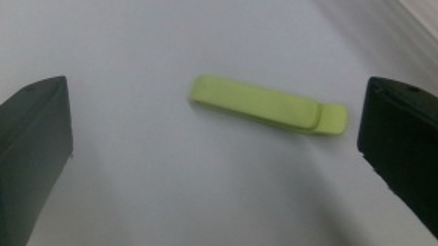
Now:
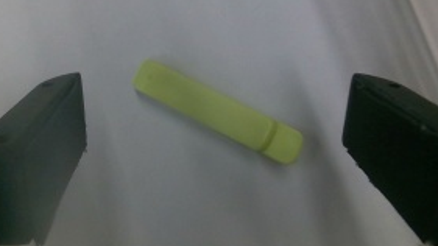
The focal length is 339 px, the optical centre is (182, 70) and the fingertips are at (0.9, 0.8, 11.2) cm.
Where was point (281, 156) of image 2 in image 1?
[331, 128]
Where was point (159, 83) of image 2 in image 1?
[213, 90]
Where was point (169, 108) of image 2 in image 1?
[220, 112]
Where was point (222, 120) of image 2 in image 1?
[272, 108]
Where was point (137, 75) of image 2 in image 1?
[191, 86]
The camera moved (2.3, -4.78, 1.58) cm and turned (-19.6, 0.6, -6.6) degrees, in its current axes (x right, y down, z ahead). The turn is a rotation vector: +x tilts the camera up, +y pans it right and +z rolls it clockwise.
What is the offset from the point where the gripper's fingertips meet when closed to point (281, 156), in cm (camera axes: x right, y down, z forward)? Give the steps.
Match in image 1: (331, 128)
Lens distortion: small
With the camera's turn undone = (331, 128) rotated by (19.6, -0.6, 6.6) degrees = (325, 28)
Disparity in y = 28 - 156 = -128 px
Pixels from centre = 28 - 70 = -42 px
Depth = (focal length · move down - pixels from centre · move ahead) / disparity = (339 · (-4.78) - (-42) · 1.58) / (-128) = (-1620.42 - (-66.36)) / (-128) = -1554.06 / (-128) = 12.1 cm
Right of the camera = (x - centre x) · depth / focal length = (281 - 182) · 12.1 / 339 = 3.5 cm
Down from the camera = (y - centre y) · depth / focal length = (156 - 70) · 12.1 / 339 = 3.1 cm
Offset = (right, down, depth) - fingertips = (3.5, 3.1, 12.1) - (0.9, 0.8, 11.2) = (2.6, 2.3, 0.9) cm
Between the fingers? no
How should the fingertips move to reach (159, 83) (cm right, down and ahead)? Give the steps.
Match in image 1: (213, 90)
Lens distortion: small
With the camera's turn undone = (213, 90) rotated by (19.6, -0.6, 6.6) degrees = (215, -25)
Disparity in y = -25 - 83 = -108 px
Pixels from centre = -25 - 70 = -95 px
Depth = (focal length · move down - pixels from centre · move ahead) / disparity = (339 · (-4.78) - (-95) · 1.58) / (-108) = (-1620.42 - (-150.1)) / (-108) = -1470.32 / (-108) = 13.6 cm
Right of the camera = (x - centre x) · depth / focal length = (159 - 182) · 13.6 / 339 = -0.9 cm
Down from the camera = (y - centre y) · depth / focal length = (83 - 70) · 13.6 / 339 = 0.5 cm
Offset = (right, down, depth) - fingertips = (-0.9, 0.5, 13.6) - (0.9, 0.8, 11.2) = (-1.8, -0.3, 2.4) cm
Between the fingers? no
